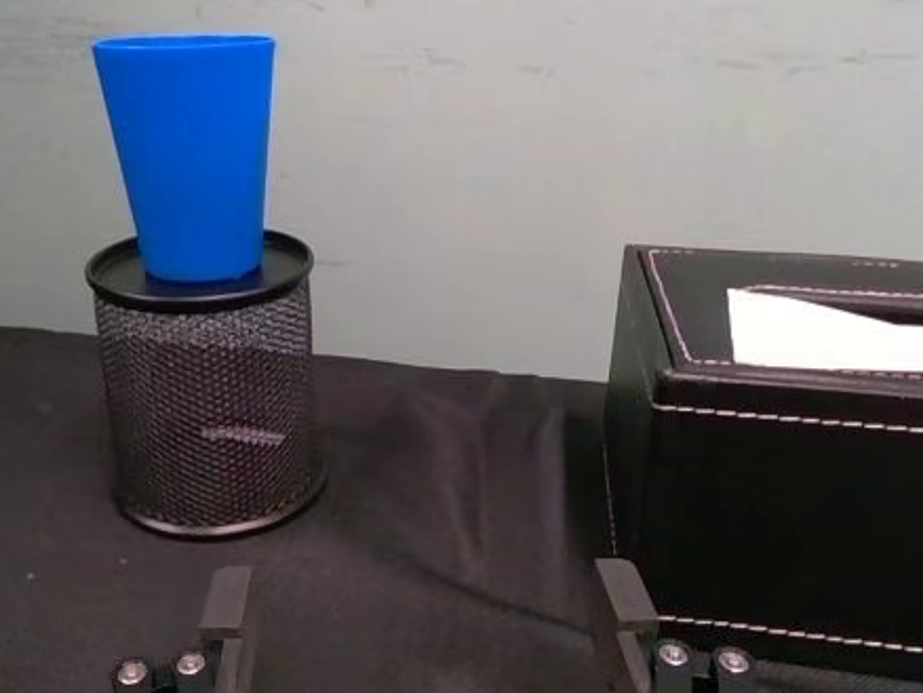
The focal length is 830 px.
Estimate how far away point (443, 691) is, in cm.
24.2
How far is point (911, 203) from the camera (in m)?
0.663
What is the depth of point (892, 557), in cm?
23.2
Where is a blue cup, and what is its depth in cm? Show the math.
Location: (184, 95)
Edges: (121, 159), (266, 159)
Span in pixels = 266 - 121 = 145 px
Real span ≈ 4.9 cm
Depth = focal length × real span / span in pixels = 830 × 4.9 / 145 = 28.0 cm
